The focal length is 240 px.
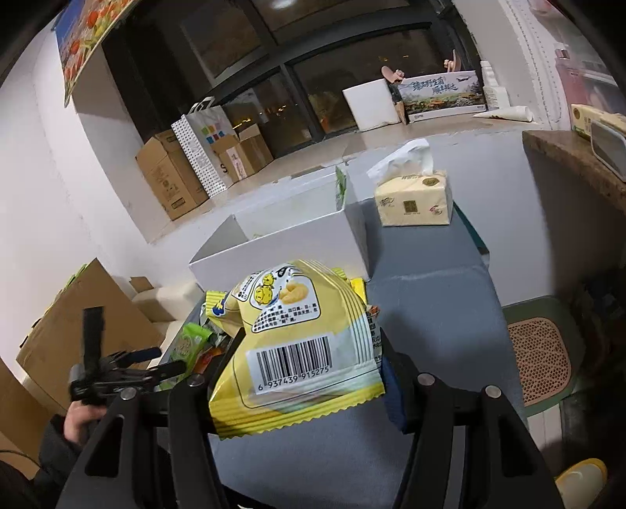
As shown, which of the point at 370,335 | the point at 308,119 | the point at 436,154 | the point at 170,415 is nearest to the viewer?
the point at 170,415

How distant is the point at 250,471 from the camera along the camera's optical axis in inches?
7.31

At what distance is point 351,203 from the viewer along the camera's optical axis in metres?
0.37

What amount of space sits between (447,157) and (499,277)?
422mm

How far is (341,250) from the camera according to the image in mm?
324

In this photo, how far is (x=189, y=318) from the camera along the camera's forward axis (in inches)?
19.26

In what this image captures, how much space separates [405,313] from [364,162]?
38.6 cm

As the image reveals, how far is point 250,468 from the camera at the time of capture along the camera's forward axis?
190mm

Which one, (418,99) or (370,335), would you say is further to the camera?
(418,99)

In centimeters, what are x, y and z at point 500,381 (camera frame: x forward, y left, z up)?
(15.7, -18.3, -10.6)

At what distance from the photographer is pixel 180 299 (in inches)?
37.10

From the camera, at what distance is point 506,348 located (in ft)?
0.58

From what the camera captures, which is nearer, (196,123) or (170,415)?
(170,415)

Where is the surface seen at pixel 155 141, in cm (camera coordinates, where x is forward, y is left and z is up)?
(75.9, 64.6, 55.0)

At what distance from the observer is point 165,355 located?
0.42 meters

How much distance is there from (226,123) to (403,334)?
1.21 meters

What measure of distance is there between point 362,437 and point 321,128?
1.13 m

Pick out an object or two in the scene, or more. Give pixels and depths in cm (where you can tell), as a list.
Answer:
- green tray (540, 360)
- yellow tissue pack (414, 200): 37.3 cm
- yellow snack bag (297, 341): 8.3 cm
- white open box (281, 238): 32.4 cm
